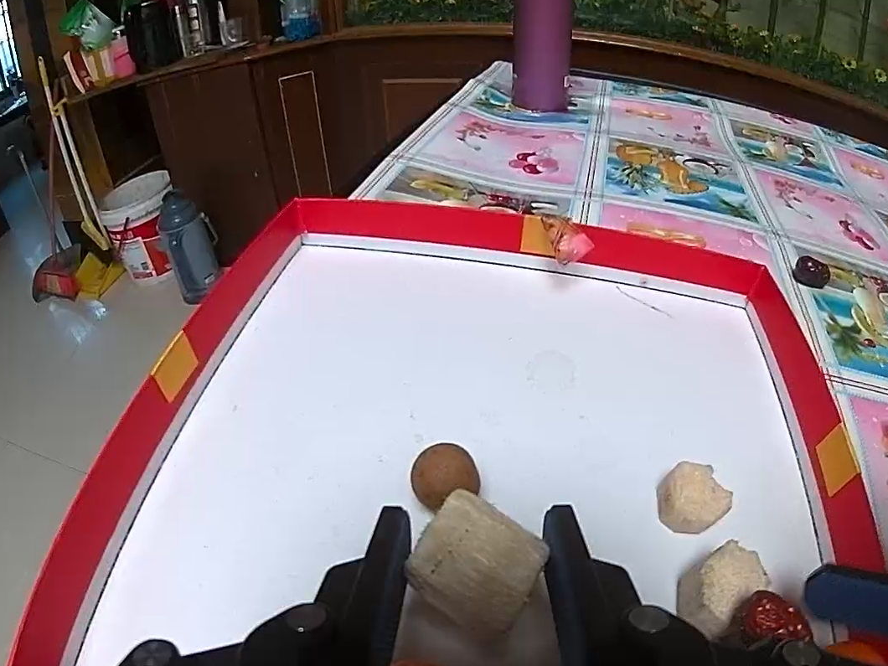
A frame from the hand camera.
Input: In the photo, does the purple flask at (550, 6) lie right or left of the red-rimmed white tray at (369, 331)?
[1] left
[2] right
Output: [2]
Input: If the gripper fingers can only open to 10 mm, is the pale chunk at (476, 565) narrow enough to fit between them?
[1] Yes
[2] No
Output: [2]
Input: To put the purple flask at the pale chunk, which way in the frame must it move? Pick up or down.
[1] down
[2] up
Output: [1]
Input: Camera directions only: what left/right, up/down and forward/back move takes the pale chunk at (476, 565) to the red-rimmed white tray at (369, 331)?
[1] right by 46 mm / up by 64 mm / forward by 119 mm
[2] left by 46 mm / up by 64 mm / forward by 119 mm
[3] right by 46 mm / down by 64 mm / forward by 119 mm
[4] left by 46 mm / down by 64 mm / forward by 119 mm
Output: [2]
